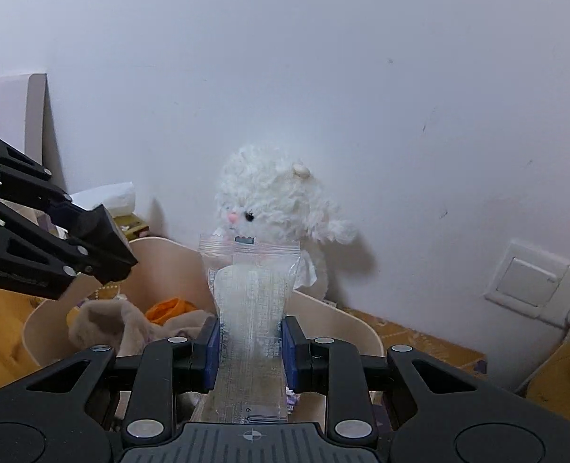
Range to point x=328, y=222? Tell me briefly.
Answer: Its depth is about 36.1 centimetres.
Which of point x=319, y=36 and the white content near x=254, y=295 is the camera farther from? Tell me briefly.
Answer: Point x=319, y=36.
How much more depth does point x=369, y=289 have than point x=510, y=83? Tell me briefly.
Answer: 19.0 centimetres more distance.
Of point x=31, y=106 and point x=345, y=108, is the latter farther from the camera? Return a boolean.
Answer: False
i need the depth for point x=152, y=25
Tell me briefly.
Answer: 39.5 centimetres, roughly.
